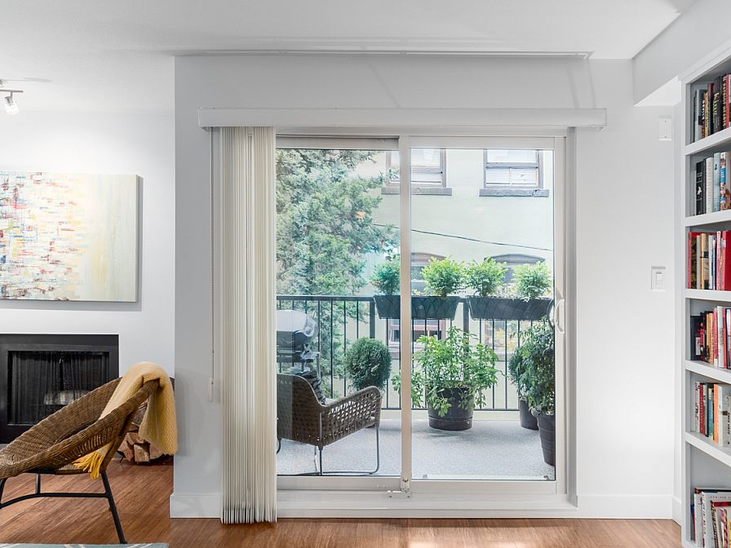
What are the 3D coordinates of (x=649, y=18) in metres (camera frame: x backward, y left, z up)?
(-2.83, -1.34, 1.21)

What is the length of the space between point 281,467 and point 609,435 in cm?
189

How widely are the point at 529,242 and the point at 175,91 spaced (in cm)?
219

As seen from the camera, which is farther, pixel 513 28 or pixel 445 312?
pixel 445 312

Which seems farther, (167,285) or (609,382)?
(167,285)

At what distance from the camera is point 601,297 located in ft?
11.2

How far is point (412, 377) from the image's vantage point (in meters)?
3.63

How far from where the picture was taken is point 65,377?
491cm

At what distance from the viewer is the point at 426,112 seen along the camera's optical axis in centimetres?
341

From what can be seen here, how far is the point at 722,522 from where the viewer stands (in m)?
2.55

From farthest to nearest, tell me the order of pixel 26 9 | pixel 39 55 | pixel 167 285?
pixel 167 285
pixel 39 55
pixel 26 9

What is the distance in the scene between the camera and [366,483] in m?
3.62

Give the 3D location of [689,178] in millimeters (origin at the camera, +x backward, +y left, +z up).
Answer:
(-2742, -1484, 435)

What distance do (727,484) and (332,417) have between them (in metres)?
2.05

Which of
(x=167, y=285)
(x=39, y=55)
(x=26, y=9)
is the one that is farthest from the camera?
(x=167, y=285)

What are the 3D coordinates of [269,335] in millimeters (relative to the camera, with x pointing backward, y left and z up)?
(-3487, 528, -342)

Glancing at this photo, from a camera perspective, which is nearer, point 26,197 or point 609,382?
point 609,382

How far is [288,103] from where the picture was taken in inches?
137

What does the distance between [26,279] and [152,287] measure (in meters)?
0.95

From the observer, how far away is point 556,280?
3.53 meters

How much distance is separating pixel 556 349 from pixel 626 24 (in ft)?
5.78

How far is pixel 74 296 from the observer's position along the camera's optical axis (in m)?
4.80

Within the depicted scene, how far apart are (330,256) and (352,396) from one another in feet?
2.72
